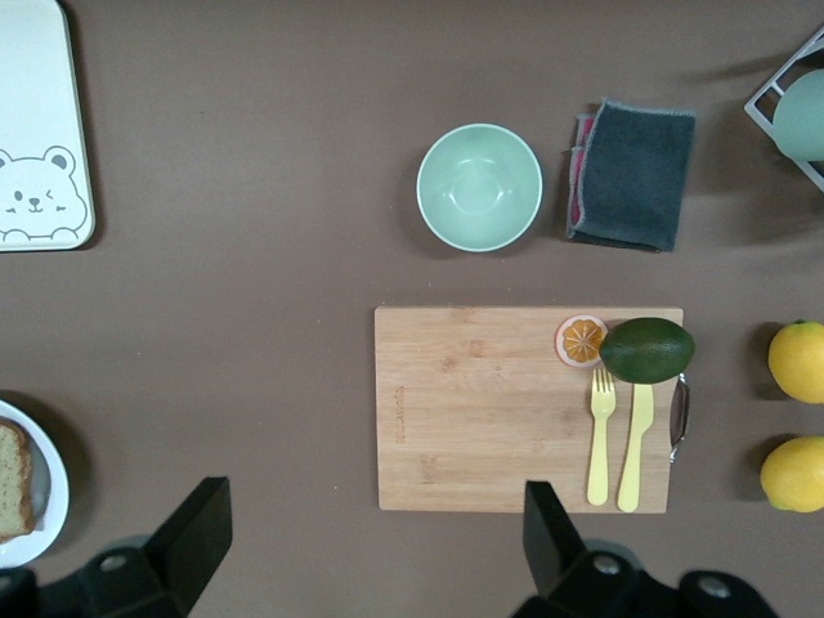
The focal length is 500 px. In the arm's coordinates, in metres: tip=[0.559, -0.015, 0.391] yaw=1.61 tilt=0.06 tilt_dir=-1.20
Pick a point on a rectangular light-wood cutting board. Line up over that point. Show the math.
Rectangular light-wood cutting board: at (484, 415)
Spot straight below the gripper: (422, 318)
Offset right in the picture: about 0.068 m
Offset up in the picture: about -0.110 m
Picture right, in the arm's axes = (cos(yaw), sin(yaw)) = (cos(1.61), sin(1.61)) = (-0.039, 0.999)
Picture up, in the arm's axes = (-sin(yaw), cos(yaw)) = (-0.999, -0.039)
Move = offset right * picture right + offset up * picture up = 0.068 * (-0.039, 0.999) + (-0.110) * (-0.999, -0.039) = (0.107, 0.072) m
Goal = tip + move = (0.559, -0.015) + (0.107, 0.072) = (0.666, 0.057) m
Distance to move = sqrt(0.107^2 + 0.072^2) = 0.129 m
Lined up to begin with (within 0.02 m)? 0.129 >= 0.02, so no
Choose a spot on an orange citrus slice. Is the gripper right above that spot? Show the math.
Orange citrus slice: at (580, 337)
Spot straight below the gripper: (422, 318)
Offset right in the picture: about 0.167 m
Offset up in the picture: about -0.022 m
Picture right, in the arm's axes = (cos(yaw), sin(yaw)) = (cos(1.61), sin(1.61)) = (-0.039, 0.999)
Picture up, in the arm's axes = (-sin(yaw), cos(yaw)) = (-0.999, -0.039)
Move = offset right * picture right + offset up * picture up = 0.167 * (-0.039, 0.999) + (-0.022) * (-0.999, -0.039) = (0.015, 0.168) m
Goal = tip + move = (0.559, -0.015) + (0.015, 0.168) = (0.574, 0.153) m
Distance to move = sqrt(0.015^2 + 0.168^2) = 0.169 m
Lined up (within 0.02 m)? 0.169 >= 0.02, so no
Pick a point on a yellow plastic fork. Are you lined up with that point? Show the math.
Yellow plastic fork: at (601, 406)
Spot straight below the gripper: (422, 318)
Offset right in the picture: about 0.192 m
Offset up in the picture: about -0.097 m
Picture right, in the arm's axes = (cos(yaw), sin(yaw)) = (cos(1.61), sin(1.61)) = (-0.039, 0.999)
Picture up, in the arm's axes = (-sin(yaw), cos(yaw)) = (-0.999, -0.039)
Move = offset right * picture right + offset up * picture up = 0.192 * (-0.039, 0.999) + (-0.097) * (-0.999, -0.039) = (0.089, 0.196) m
Goal = tip + move = (0.559, -0.015) + (0.089, 0.196) = (0.648, 0.181) m
Distance to move = sqrt(0.089^2 + 0.196^2) = 0.215 m
Lined up (within 0.02 m)? 0.215 >= 0.02, so no
